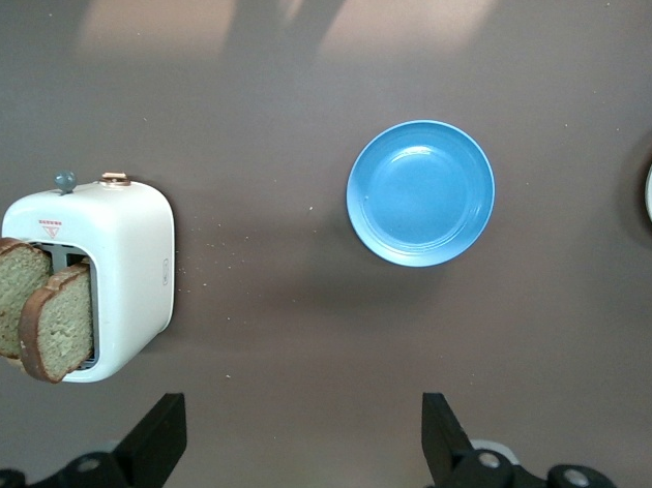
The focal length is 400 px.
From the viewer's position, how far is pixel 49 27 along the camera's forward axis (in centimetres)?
53.2

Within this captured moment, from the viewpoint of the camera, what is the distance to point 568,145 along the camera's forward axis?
543mm

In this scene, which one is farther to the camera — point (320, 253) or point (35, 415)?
point (35, 415)

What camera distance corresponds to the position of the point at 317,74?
21.02 inches

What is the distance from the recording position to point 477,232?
1.799 feet

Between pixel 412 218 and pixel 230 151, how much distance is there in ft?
0.892

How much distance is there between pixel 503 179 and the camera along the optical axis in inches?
21.90

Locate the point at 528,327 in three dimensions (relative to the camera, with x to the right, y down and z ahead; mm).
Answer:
(310, 127, 605)

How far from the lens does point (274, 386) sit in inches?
25.34

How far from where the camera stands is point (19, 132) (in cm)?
56.4

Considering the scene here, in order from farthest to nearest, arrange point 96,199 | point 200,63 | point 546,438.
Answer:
point 546,438
point 200,63
point 96,199

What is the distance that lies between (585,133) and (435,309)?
31.9 centimetres

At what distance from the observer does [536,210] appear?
56.5 cm

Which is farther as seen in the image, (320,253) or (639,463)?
(639,463)

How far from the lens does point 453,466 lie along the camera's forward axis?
0.110 m

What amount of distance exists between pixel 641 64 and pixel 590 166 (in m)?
0.138

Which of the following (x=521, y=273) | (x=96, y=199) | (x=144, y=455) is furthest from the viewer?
(x=521, y=273)

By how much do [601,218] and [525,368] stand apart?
253mm

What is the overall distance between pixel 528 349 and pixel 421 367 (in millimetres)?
167

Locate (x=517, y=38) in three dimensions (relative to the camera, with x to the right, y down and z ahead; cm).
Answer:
(24.9, -26.6, 51.5)

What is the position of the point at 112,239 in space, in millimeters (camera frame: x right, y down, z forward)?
(-230, -5, 432)

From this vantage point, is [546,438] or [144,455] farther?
[546,438]

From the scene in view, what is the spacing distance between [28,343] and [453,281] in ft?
1.700
